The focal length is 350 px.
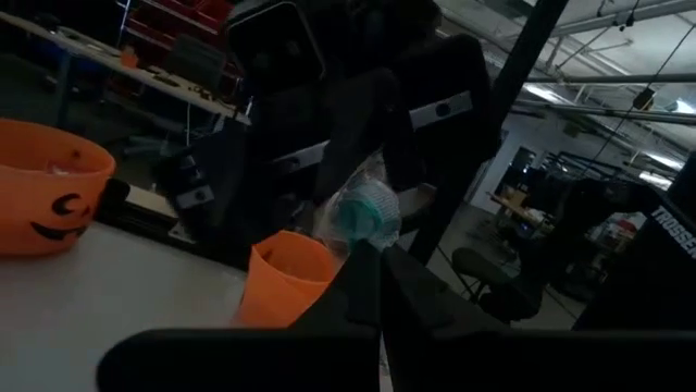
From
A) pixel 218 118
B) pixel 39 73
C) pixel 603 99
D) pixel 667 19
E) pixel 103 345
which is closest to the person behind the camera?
pixel 103 345

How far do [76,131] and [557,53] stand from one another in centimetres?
543.6

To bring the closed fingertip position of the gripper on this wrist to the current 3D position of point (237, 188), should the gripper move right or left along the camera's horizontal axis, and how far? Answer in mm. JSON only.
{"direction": "left", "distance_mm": 58}

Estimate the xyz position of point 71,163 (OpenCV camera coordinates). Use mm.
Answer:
(-431, -54, 538)

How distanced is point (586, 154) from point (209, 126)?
507.6 centimetres

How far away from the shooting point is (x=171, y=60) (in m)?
3.072

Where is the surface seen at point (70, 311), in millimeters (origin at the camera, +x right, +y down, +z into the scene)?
(-331, 133, 412)

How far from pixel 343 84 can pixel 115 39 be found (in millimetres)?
4192

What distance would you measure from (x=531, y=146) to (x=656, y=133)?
4.961 ft

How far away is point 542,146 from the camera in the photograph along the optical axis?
520.8 cm

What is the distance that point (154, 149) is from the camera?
3.096 m

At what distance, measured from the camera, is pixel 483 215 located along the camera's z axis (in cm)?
553.8

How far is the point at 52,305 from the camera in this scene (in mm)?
412

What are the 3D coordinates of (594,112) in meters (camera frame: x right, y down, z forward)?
(3.373, -1.195, 4.825)

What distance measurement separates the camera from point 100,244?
543 mm

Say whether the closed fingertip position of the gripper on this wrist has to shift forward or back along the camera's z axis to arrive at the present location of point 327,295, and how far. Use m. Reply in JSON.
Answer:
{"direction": "back", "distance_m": 0.039}

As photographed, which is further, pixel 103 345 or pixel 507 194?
pixel 507 194

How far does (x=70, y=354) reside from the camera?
36.8cm

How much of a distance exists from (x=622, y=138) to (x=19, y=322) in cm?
615.8

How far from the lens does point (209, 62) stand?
3.122 metres

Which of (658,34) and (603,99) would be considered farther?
(603,99)

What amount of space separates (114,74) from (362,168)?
157.00 inches

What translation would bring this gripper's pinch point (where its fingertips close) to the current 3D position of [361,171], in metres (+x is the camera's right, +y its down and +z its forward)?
(-0.006, -0.030, 0.035)

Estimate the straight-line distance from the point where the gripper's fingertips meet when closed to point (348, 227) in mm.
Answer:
18

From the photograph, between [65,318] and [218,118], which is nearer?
[65,318]

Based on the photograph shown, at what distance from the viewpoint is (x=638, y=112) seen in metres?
4.321

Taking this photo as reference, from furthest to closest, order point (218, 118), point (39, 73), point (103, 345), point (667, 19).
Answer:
point (39, 73)
point (667, 19)
point (218, 118)
point (103, 345)
